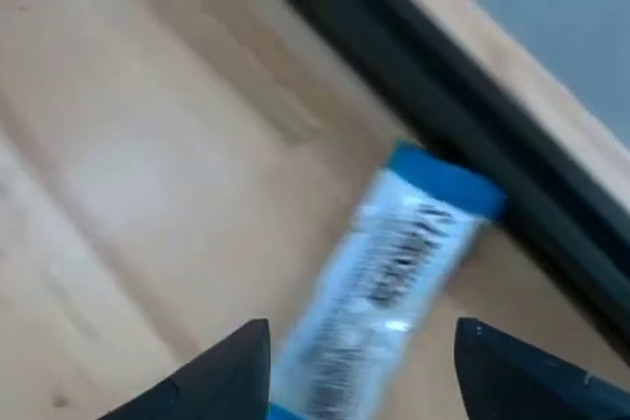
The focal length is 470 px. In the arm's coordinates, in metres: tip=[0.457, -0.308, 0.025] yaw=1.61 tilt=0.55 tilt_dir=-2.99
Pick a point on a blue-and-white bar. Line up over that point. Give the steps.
Blue-and-white bar: pixel (377, 323)
Spot straight below the gripper: (369, 338)
Error right in the image ≈ 0.002 m
Error up in the image ≈ 0.004 m
Image right, in the arm's axes = (cos(yaw), sin(yaw)) = (cos(1.61), sin(1.61)) = (-0.039, 0.999)
Image up, in the arm's axes = (-sin(yaw), cos(yaw)) = (-0.999, -0.039)
Move = error right · image right + error up · image up = 0.002 · (-0.039, 0.999) + 0.004 · (-0.999, -0.039) = (-0.004, 0.002) m
New position = tip + move = (0.457, -0.308) + (-0.004, 0.002) = (0.453, -0.306) m
Distance to move = √((-0.004)² + 0.002²) = 0.004 m
Lined up to begin with (within 0.02 m)? 0.004 < 0.02, so yes
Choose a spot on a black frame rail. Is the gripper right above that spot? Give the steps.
Black frame rail: pixel (531, 230)
Spot straight below the gripper: (369, 338)
Error right in the image ≈ 0.044 m
Error up in the image ≈ 0.028 m
Image right, in the arm's axes = (cos(yaw), sin(yaw)) = (cos(1.61), sin(1.61)) = (-0.039, 0.999)
Image up, in the arm's axes = (-sin(yaw), cos(yaw)) = (-0.999, -0.039)
Move = error right · image right + error up · image up = 0.044 · (-0.039, 0.999) + 0.028 · (-0.999, -0.039) = (-0.030, 0.043) m
New position = tip + move = (0.457, -0.308) + (-0.030, 0.043) = (0.427, -0.265) m
Distance to move = √((-0.030)² + 0.043²) = 0.052 m
Lined up (within 0.02 m)? 0.052 ≥ 0.02, so no
